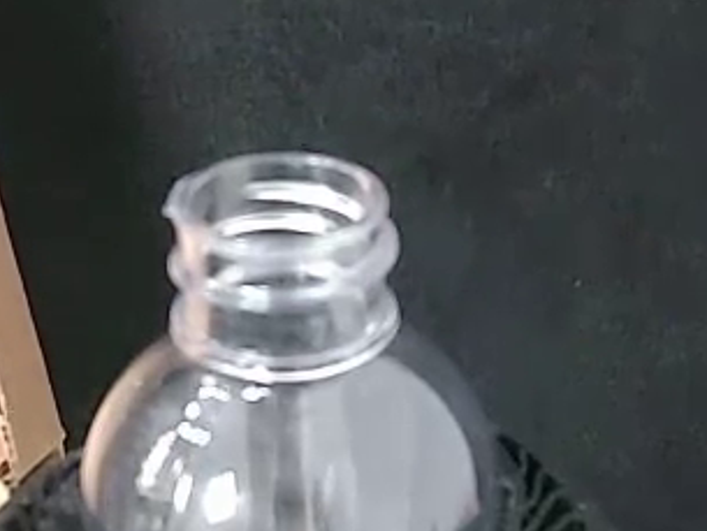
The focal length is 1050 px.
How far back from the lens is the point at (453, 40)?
~0.222 metres.
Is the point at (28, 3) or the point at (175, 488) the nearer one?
The point at (175, 488).
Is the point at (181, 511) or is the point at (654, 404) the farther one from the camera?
The point at (654, 404).
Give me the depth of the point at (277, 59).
~0.219 metres.
